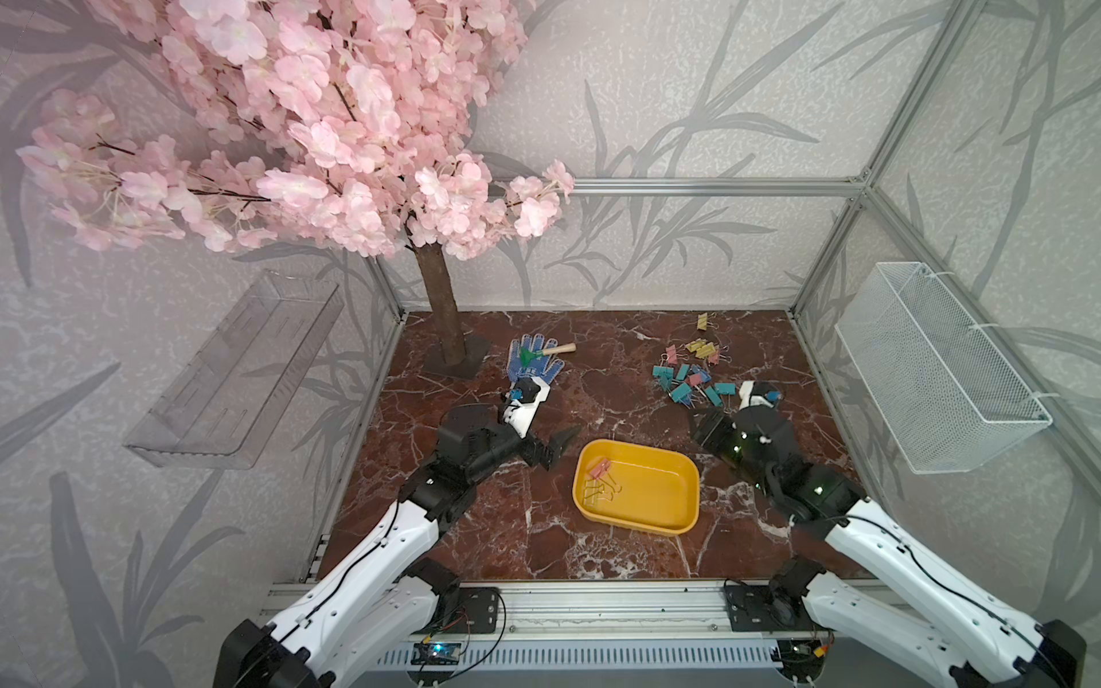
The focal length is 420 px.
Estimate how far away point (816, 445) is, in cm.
96.1
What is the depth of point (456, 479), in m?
0.59
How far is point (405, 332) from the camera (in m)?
1.19
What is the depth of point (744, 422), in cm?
57.3
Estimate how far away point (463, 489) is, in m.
0.58
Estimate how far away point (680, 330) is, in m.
1.19
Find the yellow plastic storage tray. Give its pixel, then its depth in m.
(662, 487), 0.898 m
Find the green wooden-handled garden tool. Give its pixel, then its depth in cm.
(527, 355), 111.6 cm
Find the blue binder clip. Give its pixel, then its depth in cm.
(695, 370), 105.7 cm
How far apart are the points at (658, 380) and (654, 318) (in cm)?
22.1
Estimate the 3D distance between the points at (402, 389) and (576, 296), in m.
0.54
